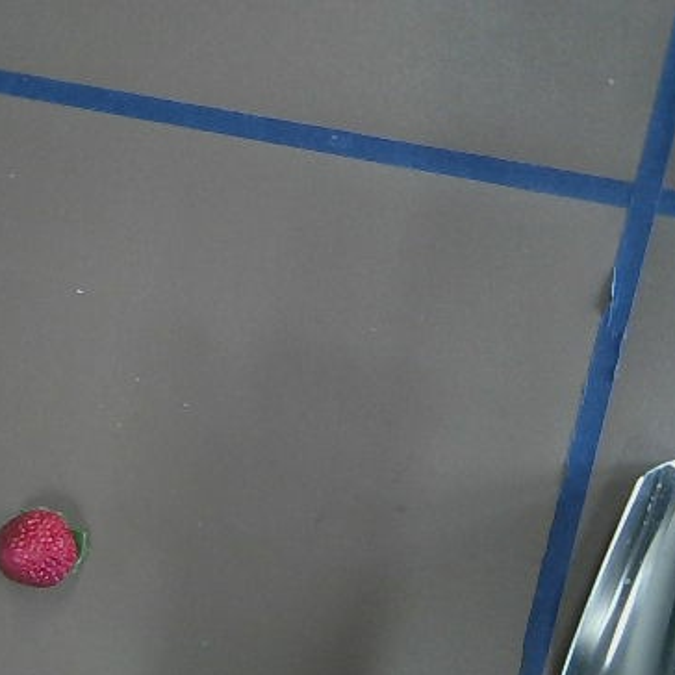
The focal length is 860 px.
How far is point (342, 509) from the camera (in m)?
0.34
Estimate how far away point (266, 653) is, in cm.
34.8
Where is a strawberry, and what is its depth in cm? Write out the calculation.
Location: (38, 547)
Opposite edges: (5, 525), (71, 572)
Apparent size = √((71 − 5)² + (572 − 525)²) = 81 px
True size ≈ 3.2 cm
Depth = focal length × true size / apparent size = 860 × 3.2 / 81 = 34.0 cm
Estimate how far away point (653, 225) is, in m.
0.33
